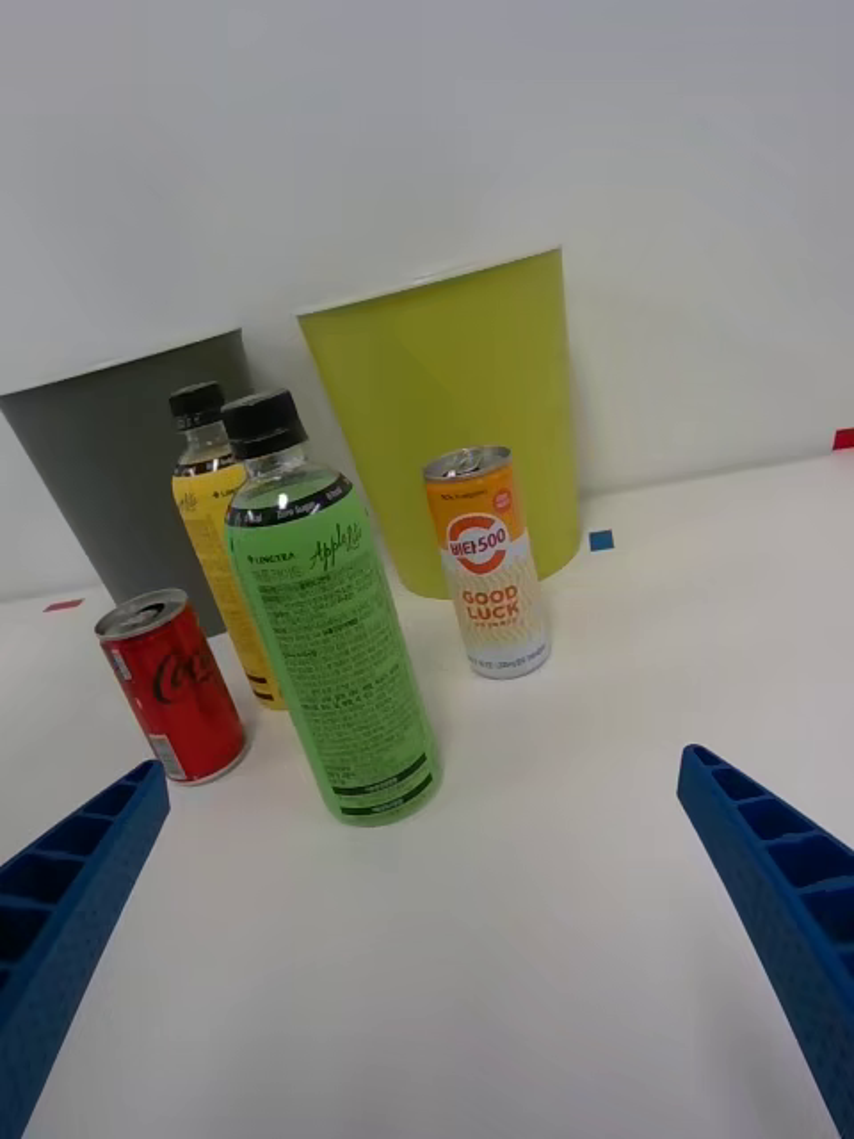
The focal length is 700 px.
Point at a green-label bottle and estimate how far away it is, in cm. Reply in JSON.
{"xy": [335, 650], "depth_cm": 29.7}
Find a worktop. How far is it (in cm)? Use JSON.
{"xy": [532, 961], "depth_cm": 26.0}
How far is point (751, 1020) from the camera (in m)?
0.224
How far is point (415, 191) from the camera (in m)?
0.561
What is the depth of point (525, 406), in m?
0.482
